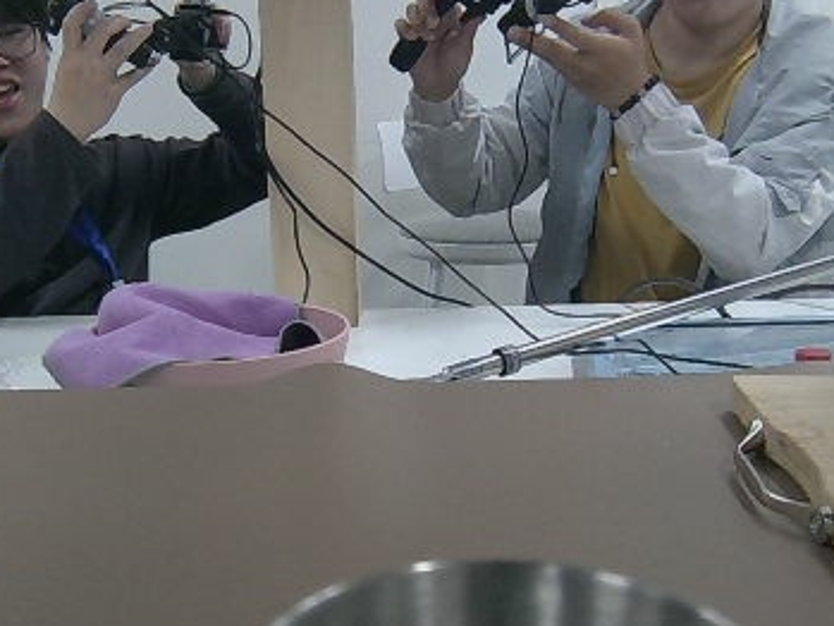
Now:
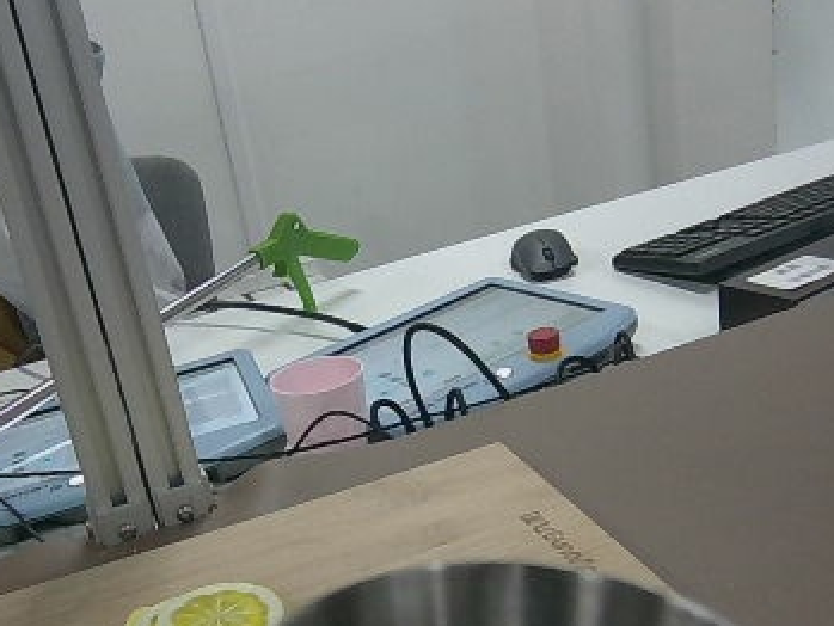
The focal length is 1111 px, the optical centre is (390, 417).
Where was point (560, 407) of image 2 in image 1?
out of view
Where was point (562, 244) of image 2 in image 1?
out of view
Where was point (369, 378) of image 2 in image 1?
out of view
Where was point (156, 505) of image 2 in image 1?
out of view
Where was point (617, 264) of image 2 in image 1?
out of view
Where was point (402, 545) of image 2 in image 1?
out of view
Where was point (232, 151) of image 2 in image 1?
hidden
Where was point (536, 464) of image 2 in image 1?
out of view
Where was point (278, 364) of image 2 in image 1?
out of view
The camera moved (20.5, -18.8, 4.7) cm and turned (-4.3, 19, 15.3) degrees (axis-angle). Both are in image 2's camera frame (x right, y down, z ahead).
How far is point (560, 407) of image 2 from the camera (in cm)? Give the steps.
In image 1: out of view, so can't triangulate
Depth by eye ≈ 70.0 cm
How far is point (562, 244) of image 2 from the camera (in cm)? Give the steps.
In image 1: out of view, so can't triangulate
Depth by eye ≈ 126.7 cm
